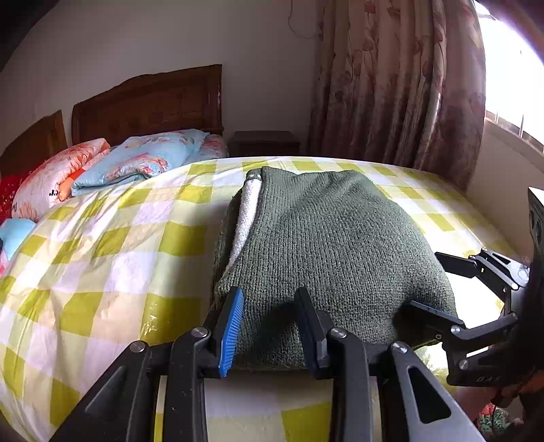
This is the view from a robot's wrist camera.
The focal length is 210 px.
Of the nightstand at (265, 142) and the curtain at (391, 85), the camera is closer to the curtain.
Comparing the wooden headboard at (150, 105) with the yellow-checked bed at (102, 238), the nearer to the camera is the yellow-checked bed.
Measured point to point, the yellow-checked bed at (102, 238) and the spot at pixel (249, 76) are one hundred sixty-six centimetres apart.
